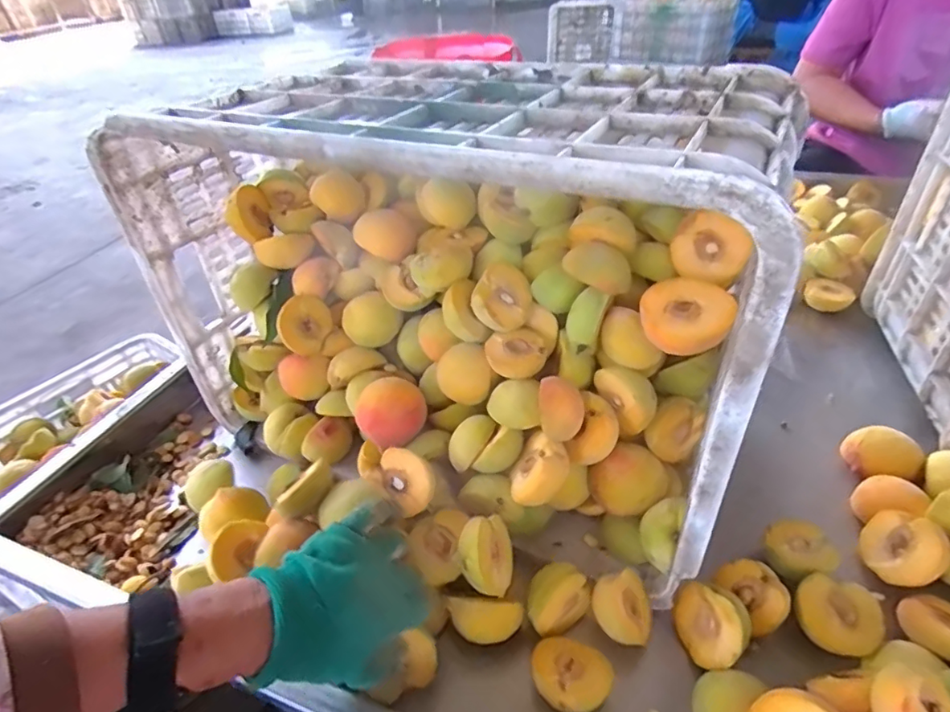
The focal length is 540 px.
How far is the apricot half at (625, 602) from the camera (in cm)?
42.4
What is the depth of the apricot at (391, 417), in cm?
51.2
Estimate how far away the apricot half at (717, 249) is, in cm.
43.3
